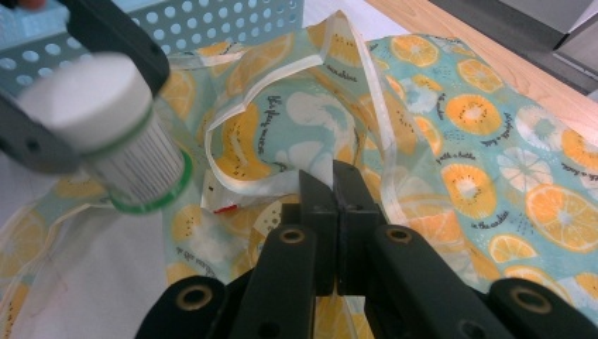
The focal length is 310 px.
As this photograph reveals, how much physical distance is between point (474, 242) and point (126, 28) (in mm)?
233

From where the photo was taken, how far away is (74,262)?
0.210 metres

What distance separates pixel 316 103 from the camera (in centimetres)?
14.0

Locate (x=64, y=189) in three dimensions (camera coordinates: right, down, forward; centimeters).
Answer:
(-16.8, 1.5, 21.7)

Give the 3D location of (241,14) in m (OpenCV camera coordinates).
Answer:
(-0.053, -0.143, 0.284)

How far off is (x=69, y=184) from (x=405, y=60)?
31.1 centimetres

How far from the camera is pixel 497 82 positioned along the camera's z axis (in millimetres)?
292

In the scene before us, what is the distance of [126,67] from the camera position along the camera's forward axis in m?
0.110

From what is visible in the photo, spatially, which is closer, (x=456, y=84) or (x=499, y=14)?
(x=456, y=84)

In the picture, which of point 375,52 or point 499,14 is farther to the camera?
point 499,14

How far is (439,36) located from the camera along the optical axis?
374 mm

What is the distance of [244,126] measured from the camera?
0.150 m

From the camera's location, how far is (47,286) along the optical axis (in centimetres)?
20.2

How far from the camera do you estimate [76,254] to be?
212 mm

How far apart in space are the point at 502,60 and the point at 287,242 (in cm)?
39.6

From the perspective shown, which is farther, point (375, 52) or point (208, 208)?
point (375, 52)

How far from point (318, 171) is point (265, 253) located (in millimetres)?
50

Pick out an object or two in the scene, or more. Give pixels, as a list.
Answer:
- bottle (106, 134)
